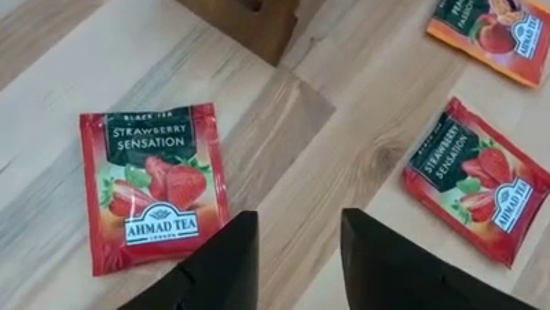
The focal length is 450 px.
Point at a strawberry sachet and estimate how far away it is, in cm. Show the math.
Location: (472, 178)
Endpoints: (425, 140), (530, 223)
Size in pixels = sqrt((530 - 425)^2 + (223 - 140)^2) = 134 px
Physical size: about 7.2 cm
Distance = focal length * physical size / size in pixels = 450 * 7.2 / 134 = 24.2 cm
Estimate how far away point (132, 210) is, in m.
0.203
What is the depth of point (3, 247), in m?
0.195
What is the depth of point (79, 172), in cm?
20.9
